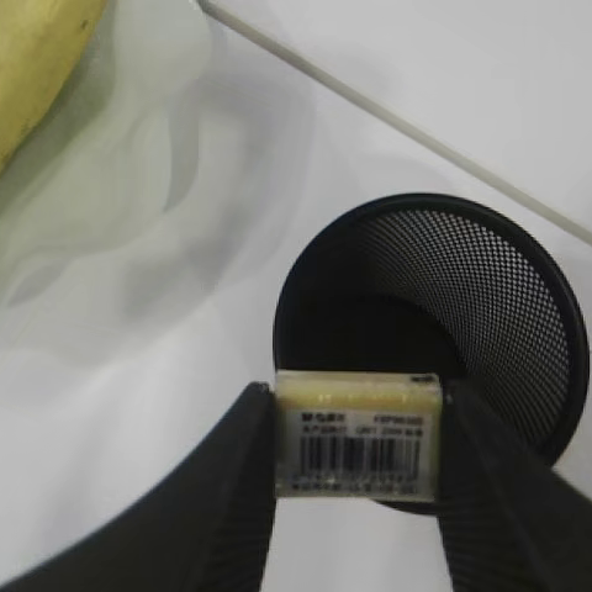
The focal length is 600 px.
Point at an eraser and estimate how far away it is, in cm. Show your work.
Position in the image: (357, 434)
Endpoints: (354, 498), (358, 373)
Size in the image = √((358 - 354)² + (498 - 373)²) = 125 px
Real size ≈ 2.3 cm
Distance = focal length · real size / size in the image = 600 · 2.3 / 125 = 11.0 cm
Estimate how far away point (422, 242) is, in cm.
19.3
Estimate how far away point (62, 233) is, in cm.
25.5
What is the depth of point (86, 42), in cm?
26.1
